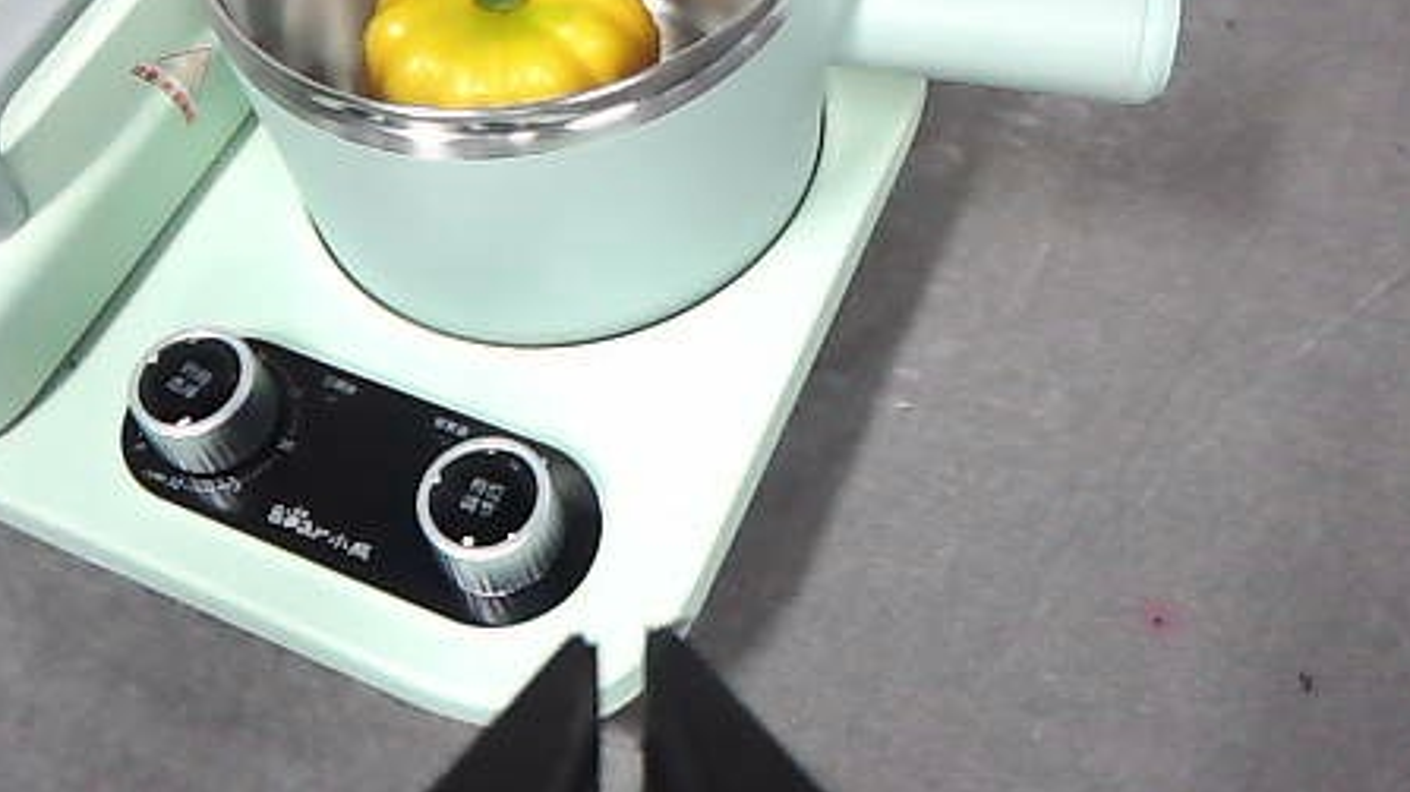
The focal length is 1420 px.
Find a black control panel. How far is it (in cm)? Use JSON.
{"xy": [358, 490], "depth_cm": 35.8}
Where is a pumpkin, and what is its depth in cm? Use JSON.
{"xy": [509, 17], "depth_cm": 37.5}
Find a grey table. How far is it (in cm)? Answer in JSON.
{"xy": [1222, 537], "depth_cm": 38.7}
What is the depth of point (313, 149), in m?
0.334
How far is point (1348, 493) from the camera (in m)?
0.390
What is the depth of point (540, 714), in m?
0.104
